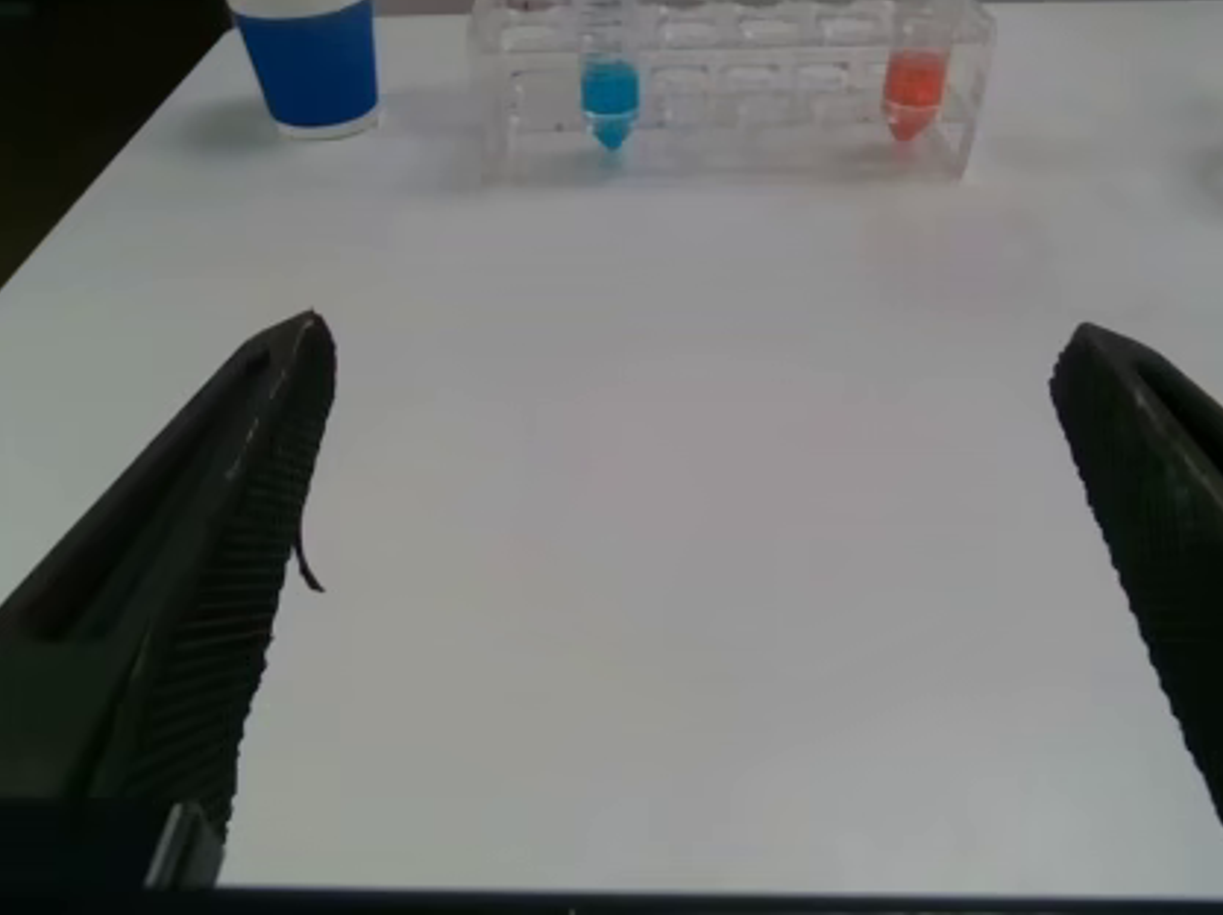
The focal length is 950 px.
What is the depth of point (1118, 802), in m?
0.23
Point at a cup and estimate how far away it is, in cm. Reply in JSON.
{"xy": [312, 95], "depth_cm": 48.8}
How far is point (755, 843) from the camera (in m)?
0.22
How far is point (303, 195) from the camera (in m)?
0.46
